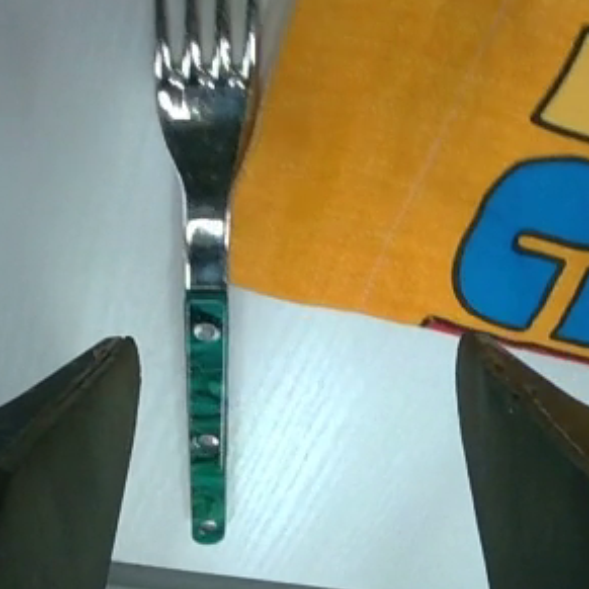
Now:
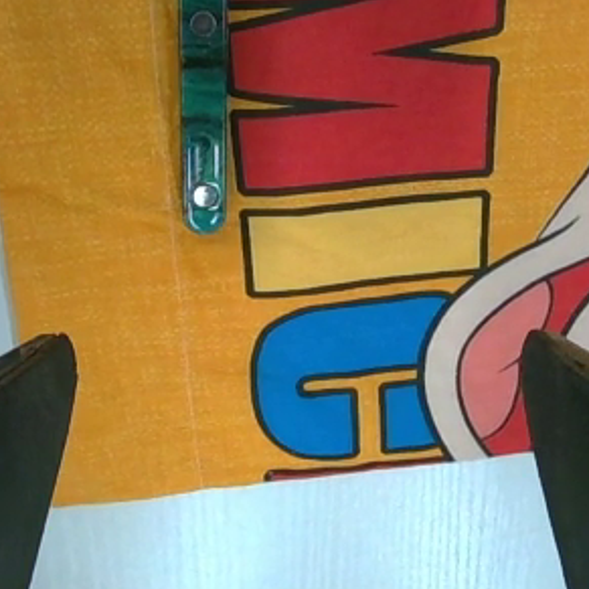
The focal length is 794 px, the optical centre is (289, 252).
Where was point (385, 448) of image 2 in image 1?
[555, 333]
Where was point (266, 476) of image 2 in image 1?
[424, 321]
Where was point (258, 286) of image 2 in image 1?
[547, 113]
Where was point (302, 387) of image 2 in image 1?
[517, 240]
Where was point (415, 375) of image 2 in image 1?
out of view
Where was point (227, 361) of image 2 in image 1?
[464, 183]
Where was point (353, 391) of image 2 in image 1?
[561, 263]
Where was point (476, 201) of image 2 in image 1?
out of view
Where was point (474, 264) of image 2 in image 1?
out of view
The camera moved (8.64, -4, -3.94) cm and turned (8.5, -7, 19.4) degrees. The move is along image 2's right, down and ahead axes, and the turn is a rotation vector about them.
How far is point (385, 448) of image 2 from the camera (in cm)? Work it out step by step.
Match in image 1: (555, 333)
Lens distortion: small
With the camera's turn undone = (555, 333) rotated by (-8.5, 7, -19.4) degrees = (706, 342)
Shift in x = 706 - 385 = 321 px
Pixels from centre = 706 - 289 = 417 px
Depth = (focal length · move right - pixels from centre · move ahead) / shift = (794 · 8.64 - 417 · (-3.94)) / 321 = (6860.16 - (-1642.98)) / 321 = 8503.14 / 321 = 26.5 cm
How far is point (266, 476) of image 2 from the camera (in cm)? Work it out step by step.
Match in image 1: (424, 321)
Lens distortion: small
With the camera's turn undone = (424, 321) rotated by (-8.5, 7, -19.4) degrees = (565, 375)
Shift in x = 565 - 266 = 299 px
Pixels from centre = 565 - 289 = 276 px
Depth = (focal length · move right - pixels from centre · move ahead) / shift = (794 · 8.64 - 276 · (-3.94)) / 299 = (6860.16 - (-1087.44)) / 299 = 7947.6 / 299 = 26.6 cm
